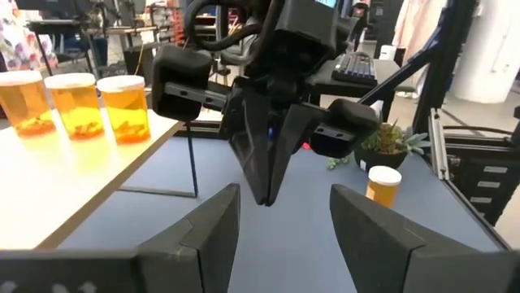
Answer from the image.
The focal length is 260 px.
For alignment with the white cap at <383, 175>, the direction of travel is right.
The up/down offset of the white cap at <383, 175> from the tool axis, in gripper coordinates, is 12 cm down.
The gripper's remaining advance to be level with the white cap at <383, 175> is 26 cm.
